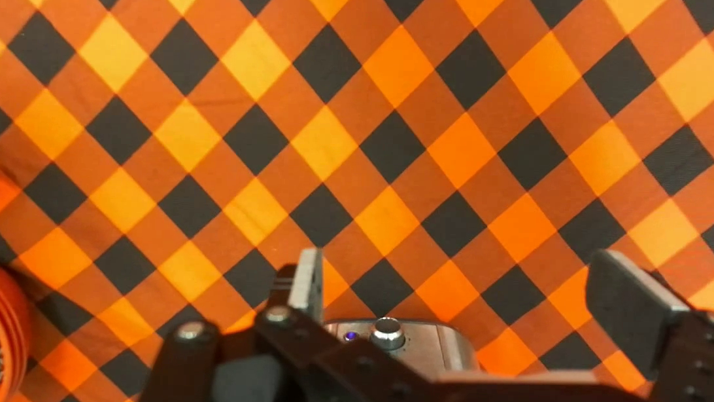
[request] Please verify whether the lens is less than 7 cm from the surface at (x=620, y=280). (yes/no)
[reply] no
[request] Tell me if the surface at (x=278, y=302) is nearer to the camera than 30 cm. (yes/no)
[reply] yes
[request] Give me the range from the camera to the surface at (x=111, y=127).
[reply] 38.0 cm
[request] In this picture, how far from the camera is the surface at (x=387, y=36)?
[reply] 34.9 cm
